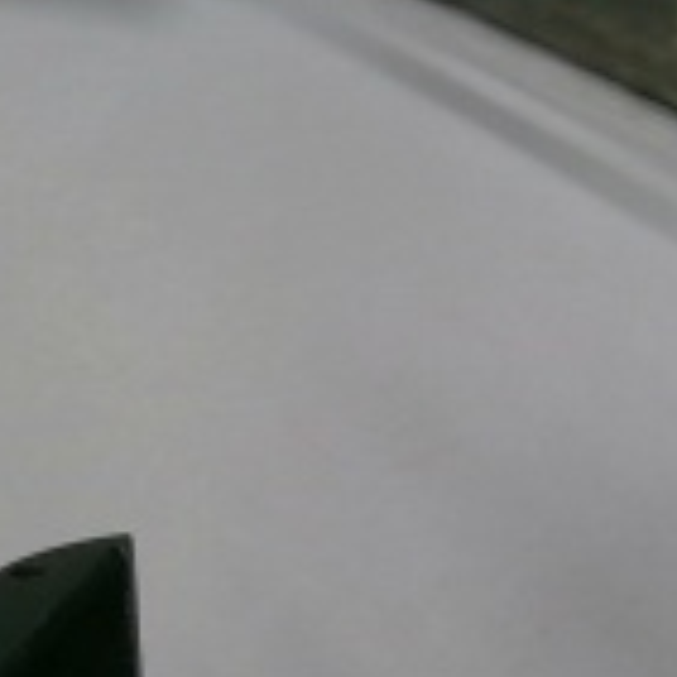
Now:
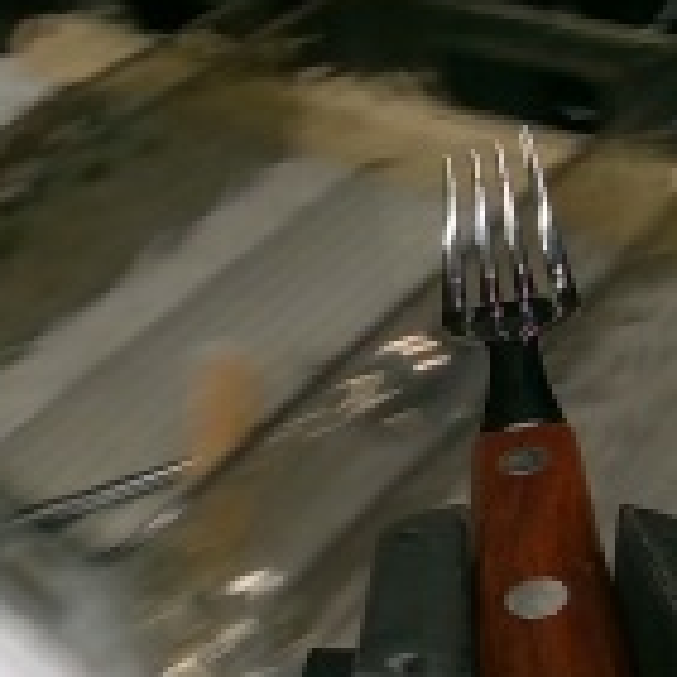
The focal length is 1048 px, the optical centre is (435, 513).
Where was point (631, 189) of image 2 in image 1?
out of view
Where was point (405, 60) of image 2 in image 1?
out of view
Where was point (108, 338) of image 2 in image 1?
out of view
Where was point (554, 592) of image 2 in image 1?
moved
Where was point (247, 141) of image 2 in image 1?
out of view
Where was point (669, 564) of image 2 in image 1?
on the gripper
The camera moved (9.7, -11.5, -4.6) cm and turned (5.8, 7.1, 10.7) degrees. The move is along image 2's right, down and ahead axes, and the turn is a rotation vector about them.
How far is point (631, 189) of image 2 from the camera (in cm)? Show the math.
Same point in image 1: out of view, so can't triangulate
Depth by eye ≈ 33.3 cm
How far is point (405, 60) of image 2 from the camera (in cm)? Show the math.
Same point in image 1: out of view, so can't triangulate
Depth by eye ≈ 41.4 cm
